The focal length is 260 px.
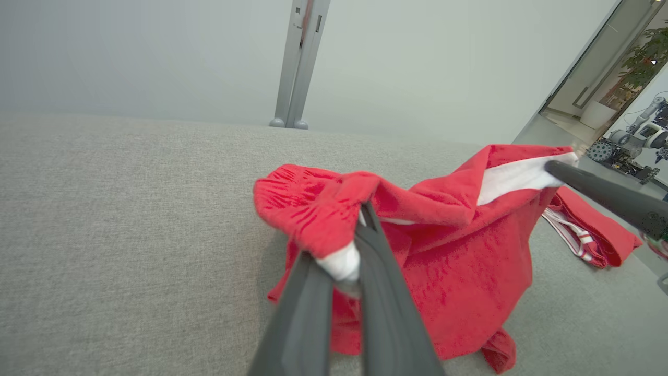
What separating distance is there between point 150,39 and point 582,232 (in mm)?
799

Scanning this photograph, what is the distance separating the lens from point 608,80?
314.8cm

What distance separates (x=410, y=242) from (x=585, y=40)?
121.2 centimetres

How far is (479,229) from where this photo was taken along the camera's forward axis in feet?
0.620

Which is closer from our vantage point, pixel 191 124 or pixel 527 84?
pixel 191 124

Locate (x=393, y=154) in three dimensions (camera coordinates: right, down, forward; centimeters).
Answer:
(9.6, -4.0, 41.0)

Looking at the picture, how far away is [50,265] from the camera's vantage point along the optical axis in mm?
151

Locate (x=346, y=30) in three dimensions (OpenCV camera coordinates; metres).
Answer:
(0.031, -0.349, 0.593)

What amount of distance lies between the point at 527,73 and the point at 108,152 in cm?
114.4

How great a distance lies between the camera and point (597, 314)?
26.8 centimetres

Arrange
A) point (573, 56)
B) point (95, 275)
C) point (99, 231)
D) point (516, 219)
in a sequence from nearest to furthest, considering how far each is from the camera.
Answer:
point (95, 275), point (99, 231), point (516, 219), point (573, 56)

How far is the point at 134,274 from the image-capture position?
0.532ft

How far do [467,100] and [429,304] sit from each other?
86.0 centimetres

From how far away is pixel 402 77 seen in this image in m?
0.719

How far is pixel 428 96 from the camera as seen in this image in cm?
79.4

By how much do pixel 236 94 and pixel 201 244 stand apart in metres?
0.498

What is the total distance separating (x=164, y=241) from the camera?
18.6 cm

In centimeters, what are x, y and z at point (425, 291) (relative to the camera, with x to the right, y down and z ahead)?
(6.3, 7.7, 17.3)

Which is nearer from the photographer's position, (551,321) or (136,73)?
(551,321)

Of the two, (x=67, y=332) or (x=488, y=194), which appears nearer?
(x=67, y=332)

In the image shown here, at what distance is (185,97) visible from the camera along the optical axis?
1.865 ft

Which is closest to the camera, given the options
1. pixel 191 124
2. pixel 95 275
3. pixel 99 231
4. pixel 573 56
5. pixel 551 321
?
pixel 95 275

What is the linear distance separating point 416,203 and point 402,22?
0.652 m
